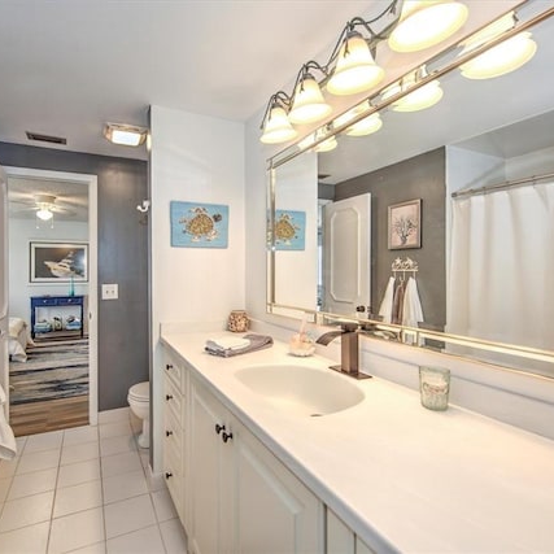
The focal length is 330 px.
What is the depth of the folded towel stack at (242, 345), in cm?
155.3
